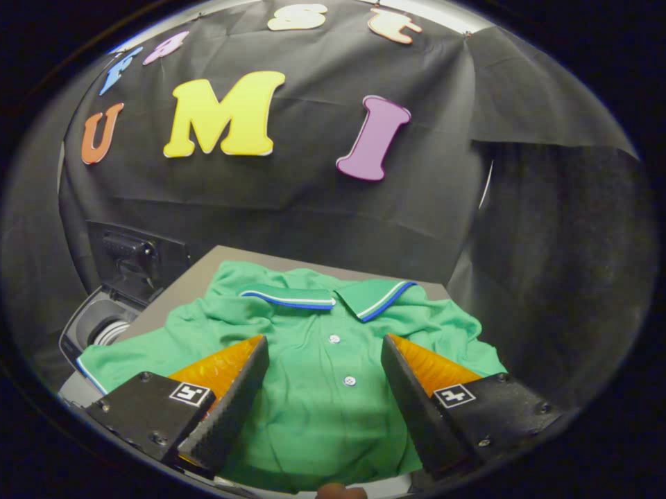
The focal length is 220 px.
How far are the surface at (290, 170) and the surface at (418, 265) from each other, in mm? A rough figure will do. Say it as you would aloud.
Five hundred thirty-eight millimetres

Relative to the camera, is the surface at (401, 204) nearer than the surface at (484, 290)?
Nope

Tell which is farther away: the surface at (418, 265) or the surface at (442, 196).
The surface at (418, 265)

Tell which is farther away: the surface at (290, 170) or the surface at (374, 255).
The surface at (374, 255)

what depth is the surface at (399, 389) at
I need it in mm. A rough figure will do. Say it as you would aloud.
Ninety-four millimetres

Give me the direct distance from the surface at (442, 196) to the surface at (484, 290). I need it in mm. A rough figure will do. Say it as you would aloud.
Three hundred forty-six millimetres

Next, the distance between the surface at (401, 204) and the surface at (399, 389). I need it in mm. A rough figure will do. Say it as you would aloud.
Six hundred twenty millimetres

